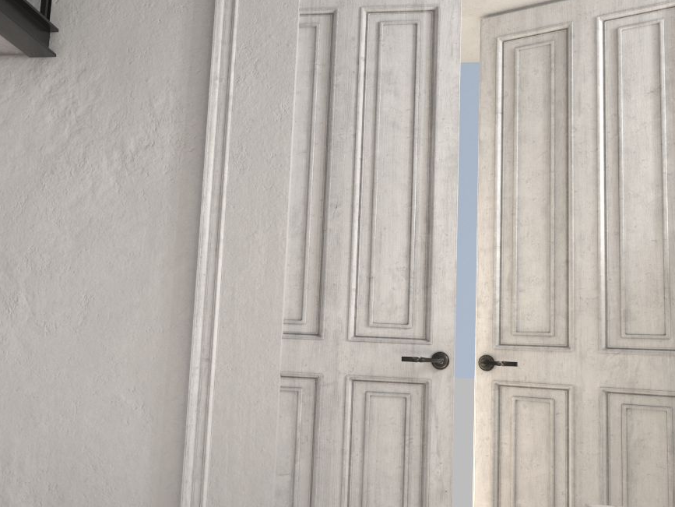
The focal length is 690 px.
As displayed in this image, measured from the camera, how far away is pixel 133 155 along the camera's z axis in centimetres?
340

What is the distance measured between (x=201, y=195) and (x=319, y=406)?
1152mm

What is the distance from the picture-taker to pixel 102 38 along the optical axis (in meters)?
3.52

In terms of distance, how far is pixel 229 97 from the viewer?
3.37 m

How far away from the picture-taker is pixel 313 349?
317cm

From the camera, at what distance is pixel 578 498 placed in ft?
10.3

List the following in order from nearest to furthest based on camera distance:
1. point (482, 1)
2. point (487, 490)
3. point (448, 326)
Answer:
point (448, 326), point (487, 490), point (482, 1)

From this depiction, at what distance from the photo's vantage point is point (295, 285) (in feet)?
10.6

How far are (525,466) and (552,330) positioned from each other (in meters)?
0.65

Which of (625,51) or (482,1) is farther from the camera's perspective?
(482,1)

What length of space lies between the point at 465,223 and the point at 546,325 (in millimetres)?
40501

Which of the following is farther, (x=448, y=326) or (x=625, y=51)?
(x=625, y=51)

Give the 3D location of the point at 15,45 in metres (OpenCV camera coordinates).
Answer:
(-1.61, -1.04, 3.41)

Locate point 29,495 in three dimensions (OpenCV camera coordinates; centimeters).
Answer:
(-146, 115, 321)

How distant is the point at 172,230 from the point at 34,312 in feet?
2.62

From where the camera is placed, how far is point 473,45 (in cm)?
410

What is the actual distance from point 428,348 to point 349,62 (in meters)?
1.42

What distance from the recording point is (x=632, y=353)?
3.11 meters

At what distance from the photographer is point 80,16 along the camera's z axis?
11.7 ft

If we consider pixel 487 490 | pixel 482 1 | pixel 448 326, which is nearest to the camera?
pixel 448 326

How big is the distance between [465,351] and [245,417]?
1637 inches

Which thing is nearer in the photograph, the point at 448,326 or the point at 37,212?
the point at 448,326

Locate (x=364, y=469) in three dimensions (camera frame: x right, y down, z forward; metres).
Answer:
(0.12, 0.96, 3.07)
